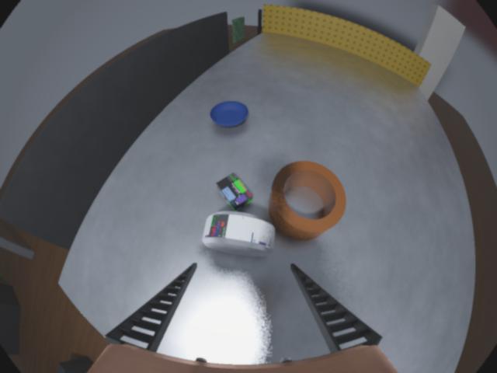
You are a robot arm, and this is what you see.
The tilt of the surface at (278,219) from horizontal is 89 degrees.
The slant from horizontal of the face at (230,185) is 0 degrees.
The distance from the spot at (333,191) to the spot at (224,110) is 289 millimeters.
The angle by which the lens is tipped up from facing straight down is 29 degrees.
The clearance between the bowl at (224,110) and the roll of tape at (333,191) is 144 millimeters.
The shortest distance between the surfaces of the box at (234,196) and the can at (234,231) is 28 millimeters.
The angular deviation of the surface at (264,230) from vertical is 48 degrees.
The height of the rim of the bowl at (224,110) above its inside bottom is 17 millimeters.
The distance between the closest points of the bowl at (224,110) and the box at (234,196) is 114 millimeters.
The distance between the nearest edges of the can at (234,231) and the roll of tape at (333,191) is 17 millimeters.
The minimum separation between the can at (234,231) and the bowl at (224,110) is 197 millimeters.
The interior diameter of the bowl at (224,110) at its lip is 79 millimeters.
